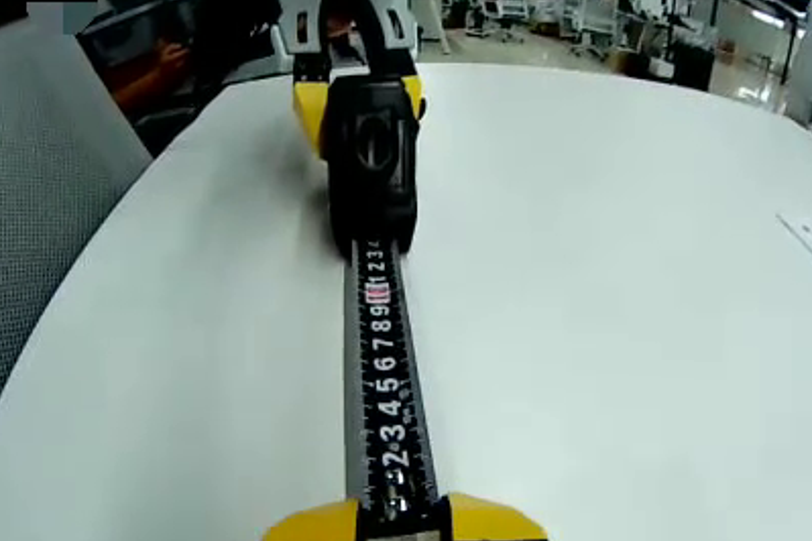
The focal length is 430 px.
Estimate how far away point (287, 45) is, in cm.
24.2
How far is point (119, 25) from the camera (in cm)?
93.2
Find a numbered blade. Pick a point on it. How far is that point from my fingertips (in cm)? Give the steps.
Where the fingertips would meet: at (421, 494), depth: about 12.5 cm
Numbered blade: at (389, 460), depth: about 12.8 cm
Ahead = object depth - fingertip depth = 12.8 - 12.5 = 0.3 cm
Right of the fingertips: about -1.0 cm
Down from the fingertips: about -1.1 cm
Distance = sqrt(ahead^2 + right^2 + down^2) = sqrt(0.3^2 + (-1.0)^2 + (-1.1)^2) = 1.5 cm
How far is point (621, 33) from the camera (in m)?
3.714
